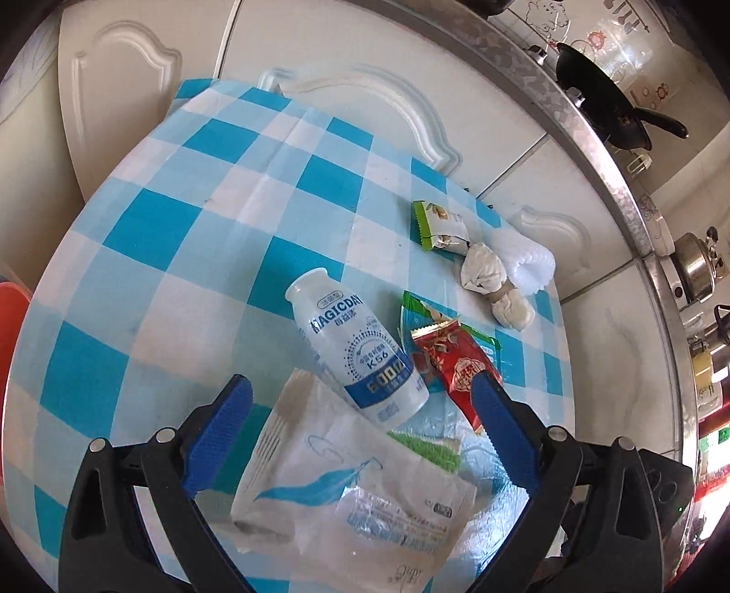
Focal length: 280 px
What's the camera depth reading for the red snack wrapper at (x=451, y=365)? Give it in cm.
The distance from the camera to the red snack wrapper at (x=451, y=365) is 17.4 cm.
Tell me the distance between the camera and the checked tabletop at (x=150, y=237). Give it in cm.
The checked tabletop at (x=150, y=237) sits 14.3 cm from the camera.
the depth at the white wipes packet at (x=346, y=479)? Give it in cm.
The distance between the camera and the white wipes packet at (x=346, y=479) comes out to 11.0 cm.
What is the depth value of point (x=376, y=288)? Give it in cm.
The camera sees point (x=376, y=288) at a depth of 21.3 cm.
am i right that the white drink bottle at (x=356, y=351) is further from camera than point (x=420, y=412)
No
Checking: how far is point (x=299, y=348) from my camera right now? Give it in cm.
The camera sees point (x=299, y=348) at a depth of 16.6 cm.
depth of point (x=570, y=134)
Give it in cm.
Point (x=570, y=134) has a depth from the camera of 22.8 cm.
